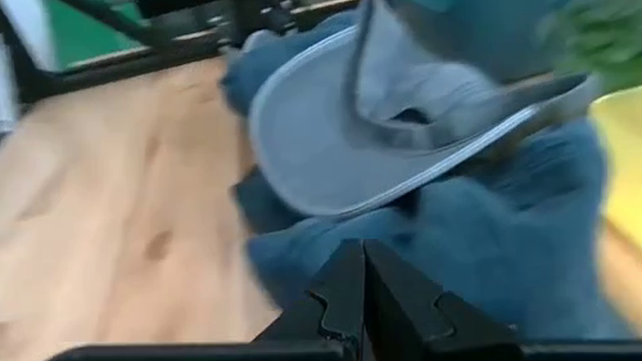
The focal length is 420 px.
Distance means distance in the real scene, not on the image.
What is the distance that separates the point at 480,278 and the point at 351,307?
0.351 feet

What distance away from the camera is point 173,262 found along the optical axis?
0.307 meters

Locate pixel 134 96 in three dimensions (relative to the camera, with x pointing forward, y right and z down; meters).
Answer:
(0.612, -0.274, -0.123)

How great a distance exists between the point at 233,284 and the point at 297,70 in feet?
0.517

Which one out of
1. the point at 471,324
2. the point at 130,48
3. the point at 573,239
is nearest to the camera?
the point at 471,324

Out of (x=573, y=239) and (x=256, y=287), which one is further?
(x=256, y=287)

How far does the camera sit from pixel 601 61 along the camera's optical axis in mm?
275

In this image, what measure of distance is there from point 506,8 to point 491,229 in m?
0.293

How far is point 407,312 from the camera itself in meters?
0.066

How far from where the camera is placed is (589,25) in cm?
28.7

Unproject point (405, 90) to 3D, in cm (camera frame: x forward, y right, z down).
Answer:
(32.8, 6.6, -7.1)

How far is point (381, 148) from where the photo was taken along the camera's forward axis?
28.7cm

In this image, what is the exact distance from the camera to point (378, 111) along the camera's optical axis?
316 millimetres

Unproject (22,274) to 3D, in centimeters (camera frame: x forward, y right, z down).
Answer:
(33.0, -23.7, 7.4)

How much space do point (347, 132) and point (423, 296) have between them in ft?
0.767

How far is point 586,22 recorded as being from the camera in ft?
0.952

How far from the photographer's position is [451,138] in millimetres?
284

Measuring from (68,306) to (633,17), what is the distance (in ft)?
1.436

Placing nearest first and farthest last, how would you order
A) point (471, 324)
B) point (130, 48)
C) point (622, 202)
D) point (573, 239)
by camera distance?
point (471, 324) < point (573, 239) < point (622, 202) < point (130, 48)

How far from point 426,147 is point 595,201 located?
12.5 cm

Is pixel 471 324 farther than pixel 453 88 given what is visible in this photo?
No

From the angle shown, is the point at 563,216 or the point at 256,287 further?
the point at 256,287

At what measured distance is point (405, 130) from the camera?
0.290 meters
